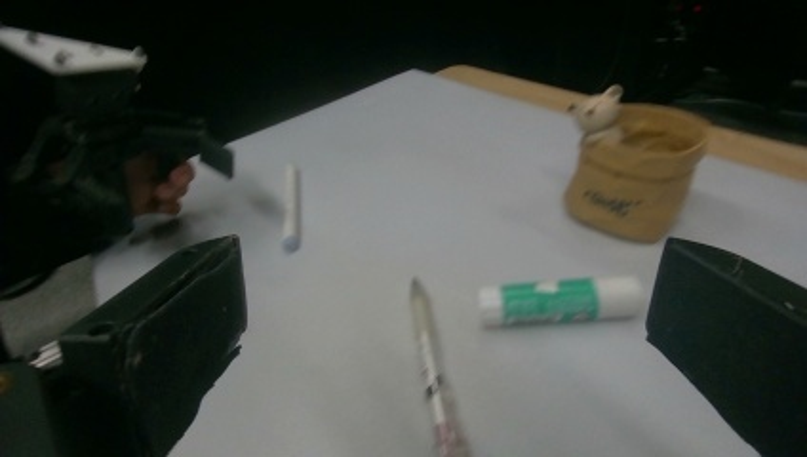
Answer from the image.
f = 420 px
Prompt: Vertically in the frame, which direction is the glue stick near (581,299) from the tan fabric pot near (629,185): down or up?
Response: Down.

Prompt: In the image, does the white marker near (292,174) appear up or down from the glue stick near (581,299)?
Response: Up.

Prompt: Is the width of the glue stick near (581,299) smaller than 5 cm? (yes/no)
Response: Yes.

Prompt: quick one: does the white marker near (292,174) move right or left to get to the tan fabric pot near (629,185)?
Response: Right.

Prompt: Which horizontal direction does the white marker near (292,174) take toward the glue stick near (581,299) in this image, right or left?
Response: Right.

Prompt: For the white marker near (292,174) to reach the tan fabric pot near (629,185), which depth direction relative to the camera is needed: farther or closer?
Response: Closer.

